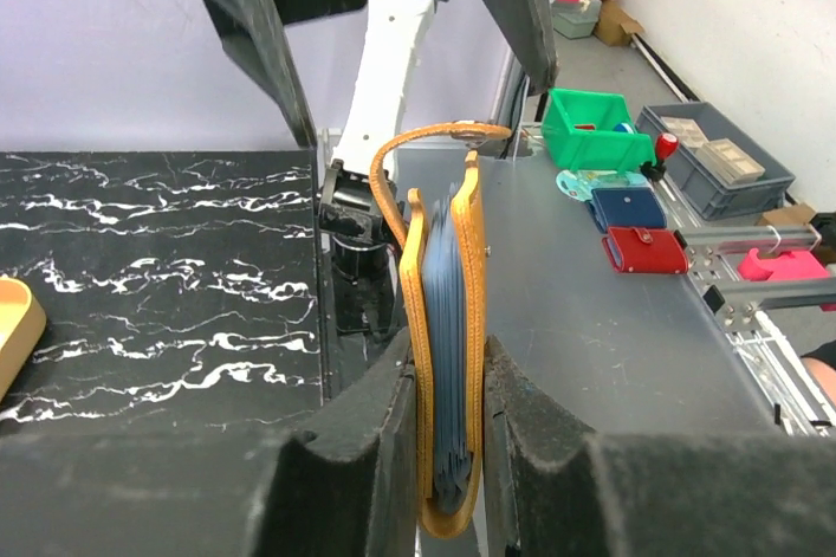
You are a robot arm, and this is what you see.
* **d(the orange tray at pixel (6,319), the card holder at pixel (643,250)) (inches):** 29.8
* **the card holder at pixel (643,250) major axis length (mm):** 116
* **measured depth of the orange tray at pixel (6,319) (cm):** 50.4
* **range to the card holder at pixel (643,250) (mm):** 730
